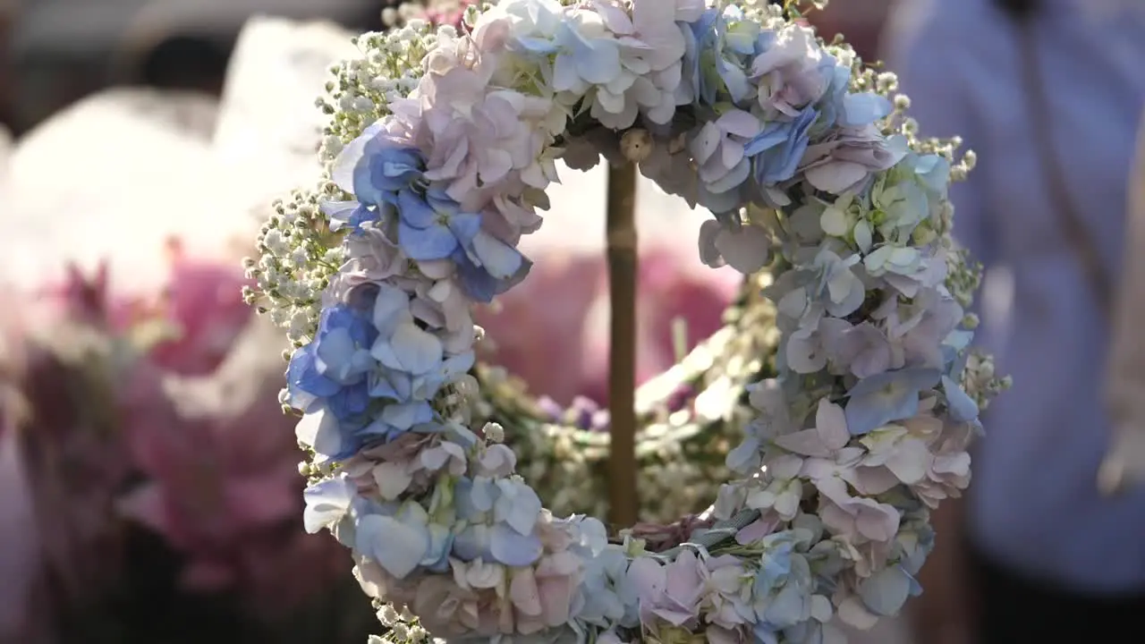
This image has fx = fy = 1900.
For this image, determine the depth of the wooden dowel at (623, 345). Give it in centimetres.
approximately 90.6 centimetres
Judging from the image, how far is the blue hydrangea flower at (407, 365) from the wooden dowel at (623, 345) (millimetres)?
approximately 207 millimetres
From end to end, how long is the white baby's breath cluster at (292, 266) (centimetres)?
approximately 6.1 centimetres
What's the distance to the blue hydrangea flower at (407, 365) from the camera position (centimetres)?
approximately 71.8 centimetres
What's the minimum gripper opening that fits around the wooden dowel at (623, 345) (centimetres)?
approximately 1.1 centimetres
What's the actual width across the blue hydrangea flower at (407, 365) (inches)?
approximately 2.1 inches
